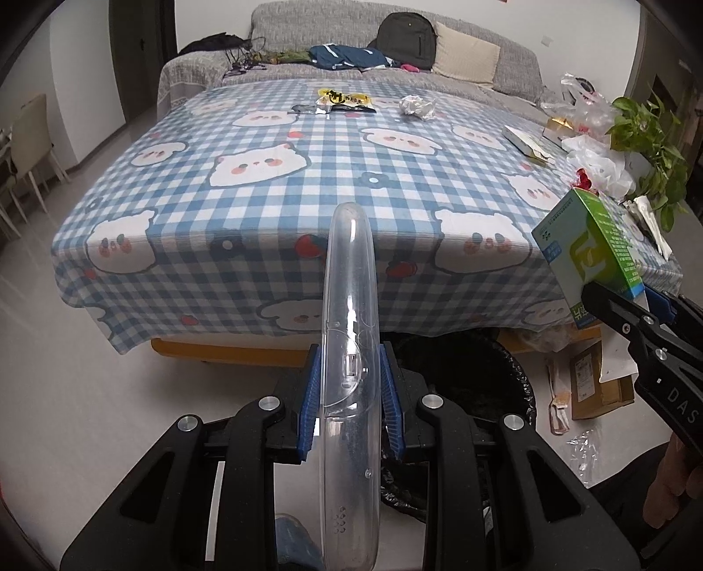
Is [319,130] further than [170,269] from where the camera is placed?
Yes

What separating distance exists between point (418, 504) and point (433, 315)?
24.3cm

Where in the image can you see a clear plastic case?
(349, 352)

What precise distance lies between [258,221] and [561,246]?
212 mm

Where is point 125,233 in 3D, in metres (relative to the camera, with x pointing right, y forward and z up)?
(-0.208, 0.183, 0.051)

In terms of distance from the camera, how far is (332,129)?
1.022 ft

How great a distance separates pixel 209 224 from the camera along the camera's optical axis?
7.55 inches

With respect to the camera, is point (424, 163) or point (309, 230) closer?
point (309, 230)

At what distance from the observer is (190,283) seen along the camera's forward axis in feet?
0.757

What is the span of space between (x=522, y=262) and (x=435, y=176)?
0.125 metres

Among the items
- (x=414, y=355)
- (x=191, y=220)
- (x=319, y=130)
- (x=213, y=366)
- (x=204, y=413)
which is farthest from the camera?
(x=213, y=366)

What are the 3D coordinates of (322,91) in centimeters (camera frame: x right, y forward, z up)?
(-4.6, 38.0, 34.5)

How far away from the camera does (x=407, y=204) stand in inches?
8.75

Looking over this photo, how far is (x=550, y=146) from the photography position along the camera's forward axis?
45.4cm

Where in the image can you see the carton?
(589, 246)

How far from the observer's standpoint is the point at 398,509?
0.236 meters

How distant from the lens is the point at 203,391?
539 mm

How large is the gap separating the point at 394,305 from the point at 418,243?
0.089 m

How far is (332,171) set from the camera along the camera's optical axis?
0.244 metres
